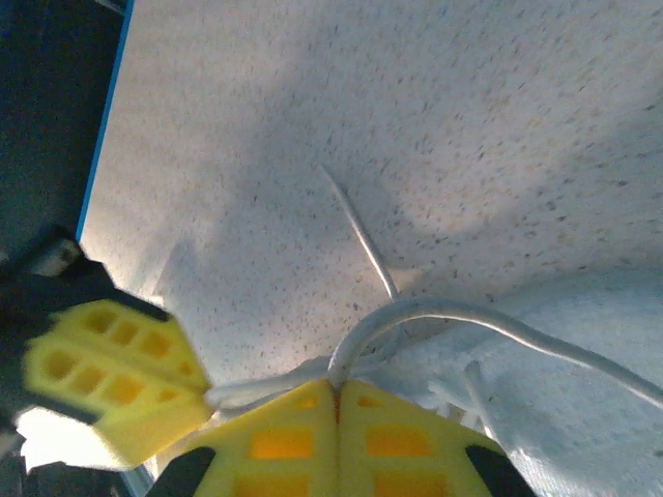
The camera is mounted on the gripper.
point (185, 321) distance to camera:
15.3 inches
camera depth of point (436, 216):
8.9 inches
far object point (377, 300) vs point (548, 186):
Point (377, 300)
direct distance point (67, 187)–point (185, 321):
16.4 inches
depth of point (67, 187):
25.2 inches
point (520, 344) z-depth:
6.3 inches
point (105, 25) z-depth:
23.9 inches
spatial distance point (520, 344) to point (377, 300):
3.9 inches
